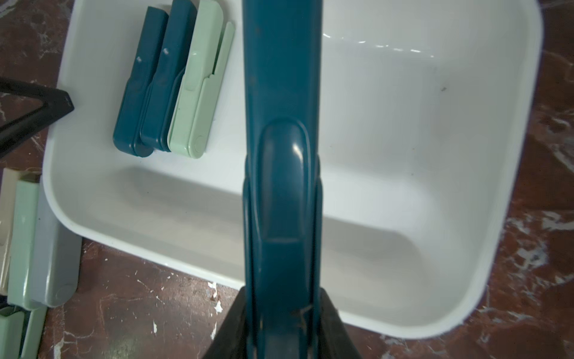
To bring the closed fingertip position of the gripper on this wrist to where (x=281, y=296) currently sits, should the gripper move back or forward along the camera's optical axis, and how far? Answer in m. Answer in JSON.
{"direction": "back", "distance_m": 0.028}

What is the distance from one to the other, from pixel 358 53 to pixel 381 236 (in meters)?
0.176

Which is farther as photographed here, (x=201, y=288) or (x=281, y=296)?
(x=201, y=288)

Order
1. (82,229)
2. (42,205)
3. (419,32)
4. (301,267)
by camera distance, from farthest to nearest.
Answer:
(42,205) → (419,32) → (82,229) → (301,267)

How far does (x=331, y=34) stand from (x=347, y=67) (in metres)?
0.036

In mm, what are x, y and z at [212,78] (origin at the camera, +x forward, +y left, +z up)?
(205, 70, 97)

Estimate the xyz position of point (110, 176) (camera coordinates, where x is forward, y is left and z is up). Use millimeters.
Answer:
(219, 186, 4)

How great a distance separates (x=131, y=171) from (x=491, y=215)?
329 millimetres

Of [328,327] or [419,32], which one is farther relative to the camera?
[419,32]

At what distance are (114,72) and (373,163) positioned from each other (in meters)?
0.283

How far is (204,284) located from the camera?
23.1 cm

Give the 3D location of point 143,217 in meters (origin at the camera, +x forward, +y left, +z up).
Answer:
(0.205, 0.140, -0.035)

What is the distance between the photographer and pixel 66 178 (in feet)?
0.597

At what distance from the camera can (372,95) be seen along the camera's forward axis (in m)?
0.205

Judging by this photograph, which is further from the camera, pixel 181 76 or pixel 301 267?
pixel 181 76

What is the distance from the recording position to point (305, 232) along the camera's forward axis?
64mm

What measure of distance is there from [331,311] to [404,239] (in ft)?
0.545

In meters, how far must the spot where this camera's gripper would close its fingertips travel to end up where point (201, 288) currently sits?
0.178

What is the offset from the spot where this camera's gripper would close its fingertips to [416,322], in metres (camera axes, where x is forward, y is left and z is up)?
(0.043, -0.092, -0.040)

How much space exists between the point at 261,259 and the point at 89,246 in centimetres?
30.2

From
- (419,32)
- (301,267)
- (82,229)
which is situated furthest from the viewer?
(419,32)

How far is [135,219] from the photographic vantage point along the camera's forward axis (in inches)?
7.79

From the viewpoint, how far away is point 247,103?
0.197 feet

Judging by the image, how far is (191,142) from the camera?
20.0 cm

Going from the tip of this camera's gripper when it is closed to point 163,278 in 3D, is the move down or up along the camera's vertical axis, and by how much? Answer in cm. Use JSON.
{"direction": "down", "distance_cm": 5.7}

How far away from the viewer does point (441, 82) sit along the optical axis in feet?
0.642

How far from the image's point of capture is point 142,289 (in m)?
0.241
